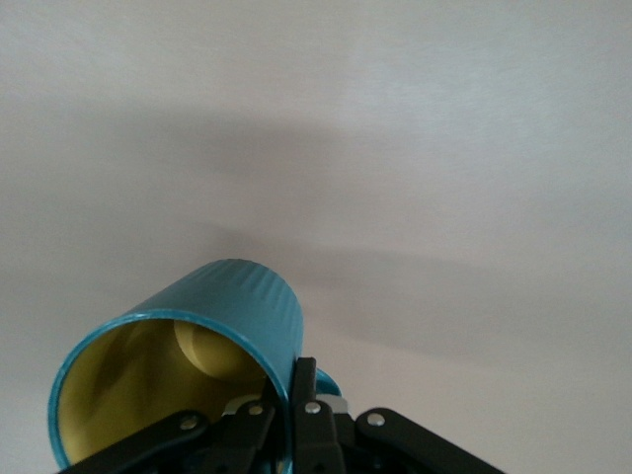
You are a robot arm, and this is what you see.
Operator: Looking at this photo, is point 68,381 or point 290,115 farther from where the picture was taken?
Robot: point 290,115
Operator: the depth at the small handle?
Robot: around 22.0 cm
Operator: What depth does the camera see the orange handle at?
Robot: The camera can't see the orange handle from here.
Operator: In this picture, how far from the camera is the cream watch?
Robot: I can't answer that: there isn't a cream watch in the photo.
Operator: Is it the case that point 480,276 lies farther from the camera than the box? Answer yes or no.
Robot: I can't see the box here.
